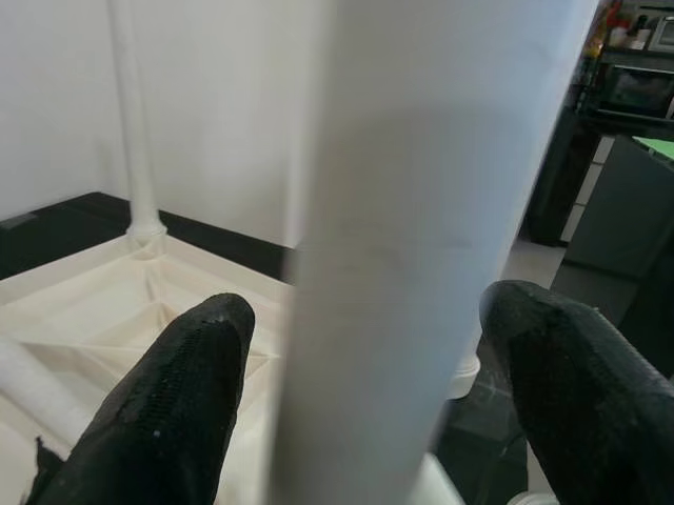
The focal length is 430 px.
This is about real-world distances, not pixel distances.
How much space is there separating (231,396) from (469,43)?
73mm

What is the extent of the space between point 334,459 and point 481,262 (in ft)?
0.167

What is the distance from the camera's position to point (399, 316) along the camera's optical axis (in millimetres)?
80

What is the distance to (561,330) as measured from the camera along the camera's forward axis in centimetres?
7.3

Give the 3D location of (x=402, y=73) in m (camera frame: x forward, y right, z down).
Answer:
(0.064, 0.009, -0.027)

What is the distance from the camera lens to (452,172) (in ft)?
0.230

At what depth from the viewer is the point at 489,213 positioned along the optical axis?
79mm

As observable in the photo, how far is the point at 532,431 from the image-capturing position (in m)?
0.079

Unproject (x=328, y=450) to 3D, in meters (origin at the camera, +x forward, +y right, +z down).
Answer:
(0.089, -0.003, 0.041)

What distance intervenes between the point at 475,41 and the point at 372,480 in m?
0.087

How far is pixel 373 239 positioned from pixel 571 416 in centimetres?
4.3

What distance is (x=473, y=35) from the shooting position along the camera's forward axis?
0.206 ft

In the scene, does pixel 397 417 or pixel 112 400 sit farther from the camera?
pixel 397 417

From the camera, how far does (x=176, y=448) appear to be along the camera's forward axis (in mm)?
62

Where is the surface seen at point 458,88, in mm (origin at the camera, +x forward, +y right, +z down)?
(65, 18, -25)

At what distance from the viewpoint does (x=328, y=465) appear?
9.0 cm

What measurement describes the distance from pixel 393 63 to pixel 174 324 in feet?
0.193

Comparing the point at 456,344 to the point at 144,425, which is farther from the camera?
the point at 456,344

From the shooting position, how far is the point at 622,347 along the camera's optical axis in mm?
67
